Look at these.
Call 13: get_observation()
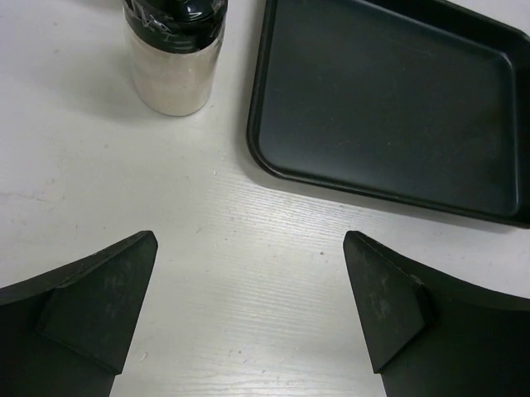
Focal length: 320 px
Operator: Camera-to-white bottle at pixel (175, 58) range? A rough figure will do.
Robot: roughly 195 mm
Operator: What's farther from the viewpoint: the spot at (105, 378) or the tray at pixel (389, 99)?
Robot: the tray at pixel (389, 99)
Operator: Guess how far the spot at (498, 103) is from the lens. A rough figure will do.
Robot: roughly 383 mm
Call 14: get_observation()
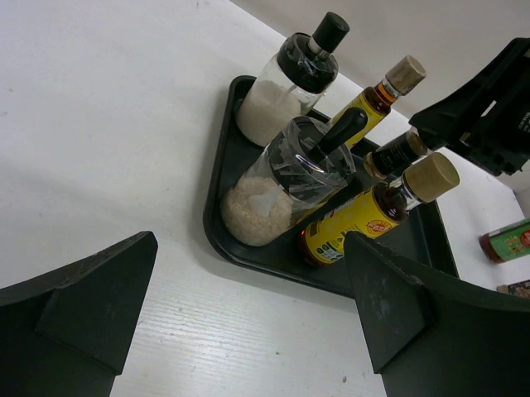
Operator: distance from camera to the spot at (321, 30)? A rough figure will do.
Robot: roughly 277 mm
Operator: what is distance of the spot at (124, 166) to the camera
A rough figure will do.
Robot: roughly 268 mm
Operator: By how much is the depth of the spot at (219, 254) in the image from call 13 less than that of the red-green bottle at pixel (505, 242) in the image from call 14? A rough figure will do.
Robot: 239 mm
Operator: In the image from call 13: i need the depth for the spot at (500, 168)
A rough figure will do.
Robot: roughly 366 mm
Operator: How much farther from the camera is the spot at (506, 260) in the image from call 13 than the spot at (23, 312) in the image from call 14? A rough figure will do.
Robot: 278 mm
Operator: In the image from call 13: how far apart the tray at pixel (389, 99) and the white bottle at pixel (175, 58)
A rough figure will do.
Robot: roughly 239 mm
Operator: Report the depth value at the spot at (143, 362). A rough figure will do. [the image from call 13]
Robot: roughly 238 mm
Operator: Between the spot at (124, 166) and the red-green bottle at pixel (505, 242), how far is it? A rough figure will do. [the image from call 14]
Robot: roughly 563 mm
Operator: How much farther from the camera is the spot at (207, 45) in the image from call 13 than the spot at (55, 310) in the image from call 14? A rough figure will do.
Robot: 117 mm
